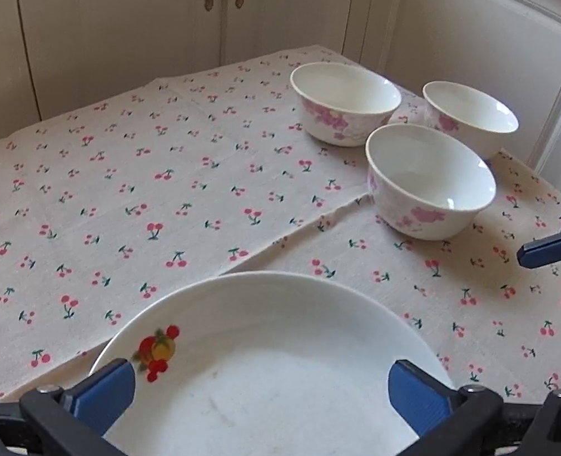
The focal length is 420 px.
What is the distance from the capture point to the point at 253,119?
426 mm

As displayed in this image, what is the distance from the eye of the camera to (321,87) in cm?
42.4

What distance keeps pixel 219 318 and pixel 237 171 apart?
17.0cm

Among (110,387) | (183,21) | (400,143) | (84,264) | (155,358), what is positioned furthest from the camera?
(183,21)

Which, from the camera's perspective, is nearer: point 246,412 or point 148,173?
point 246,412

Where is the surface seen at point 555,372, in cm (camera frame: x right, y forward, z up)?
(19.8, 23.4, -9.7)

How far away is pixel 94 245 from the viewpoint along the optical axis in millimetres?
283

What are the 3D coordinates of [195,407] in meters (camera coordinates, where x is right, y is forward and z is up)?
(-0.044, 0.201, -0.094)

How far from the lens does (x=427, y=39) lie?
832mm

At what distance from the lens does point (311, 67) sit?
1.358 feet

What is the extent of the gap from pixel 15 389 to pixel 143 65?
637mm

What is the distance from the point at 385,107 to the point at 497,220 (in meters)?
0.157

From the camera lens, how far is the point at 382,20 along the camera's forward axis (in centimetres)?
89.5

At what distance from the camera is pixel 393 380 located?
0.455 feet

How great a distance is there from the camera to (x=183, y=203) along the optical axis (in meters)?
0.323

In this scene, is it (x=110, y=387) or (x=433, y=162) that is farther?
(x=433, y=162)

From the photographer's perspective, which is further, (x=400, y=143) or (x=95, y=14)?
(x=95, y=14)

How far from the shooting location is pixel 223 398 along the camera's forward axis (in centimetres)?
20.6

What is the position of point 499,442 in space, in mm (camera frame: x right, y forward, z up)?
(58, 86, -54)

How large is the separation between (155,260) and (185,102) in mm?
229

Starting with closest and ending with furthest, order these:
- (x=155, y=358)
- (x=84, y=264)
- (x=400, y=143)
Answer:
(x=155, y=358) < (x=84, y=264) < (x=400, y=143)

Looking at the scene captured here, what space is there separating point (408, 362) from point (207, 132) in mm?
320

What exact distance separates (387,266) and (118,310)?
0.620 feet
